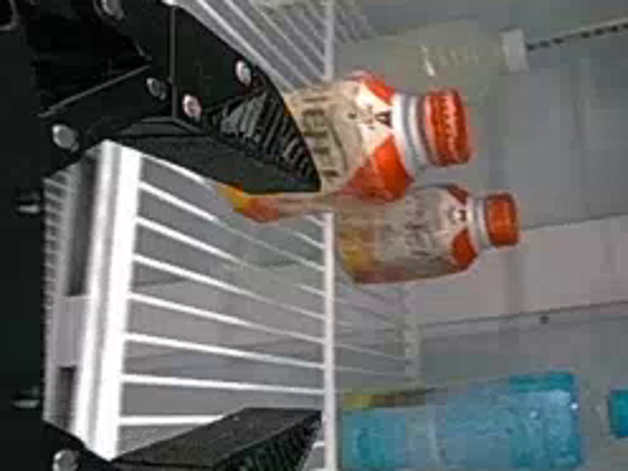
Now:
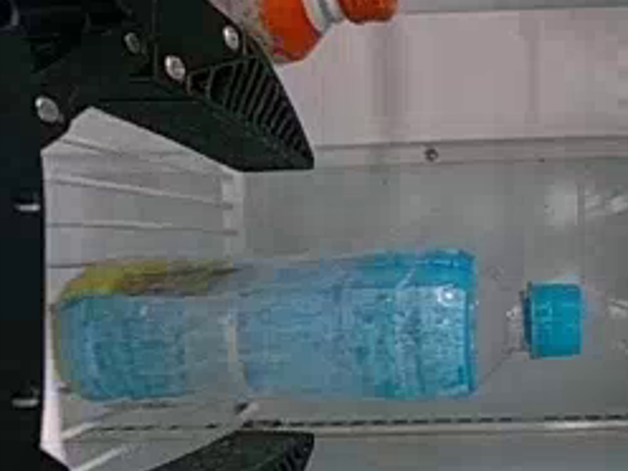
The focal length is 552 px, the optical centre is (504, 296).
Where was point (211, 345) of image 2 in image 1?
[420, 435]
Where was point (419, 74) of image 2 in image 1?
[532, 267]
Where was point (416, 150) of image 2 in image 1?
[534, 317]
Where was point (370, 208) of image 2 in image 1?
[503, 360]
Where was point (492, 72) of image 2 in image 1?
[582, 260]
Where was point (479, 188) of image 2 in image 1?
[580, 340]
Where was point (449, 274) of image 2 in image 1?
[558, 384]
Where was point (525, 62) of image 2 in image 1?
[605, 251]
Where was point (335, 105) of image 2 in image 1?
[478, 291]
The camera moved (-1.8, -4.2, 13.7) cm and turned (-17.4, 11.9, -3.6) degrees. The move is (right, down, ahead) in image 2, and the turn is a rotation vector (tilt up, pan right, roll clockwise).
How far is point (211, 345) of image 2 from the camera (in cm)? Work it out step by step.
In image 1: (420, 435)
Lens distortion: small
Without the rotation = (420, 435) rotated by (17.4, -11.9, 3.6) degrees = (297, 258)
Disparity in y = 258 − 345 = -87 px
Pixels from centre = 258 − 296 = -38 px
Depth = (focal length × move down − pixels from centre × move ahead) ÷ disparity = (552 × (-4.2) − (-38) × 13.7) ÷ (-87) = (-2318.4 − (-520.6)) ÷ (-87) = -1797.8 ÷ (-87) = 20.7 cm
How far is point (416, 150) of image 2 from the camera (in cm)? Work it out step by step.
In image 1: (534, 317)
Lens distortion: small
Without the rotation = (534, 317) rotated by (17.4, -11.9, 3.6) degrees = (421, 143)
Disparity in y = 143 − 150 = -7 px, too small to triangulate
Estimated depth ≈ 37.6 cm
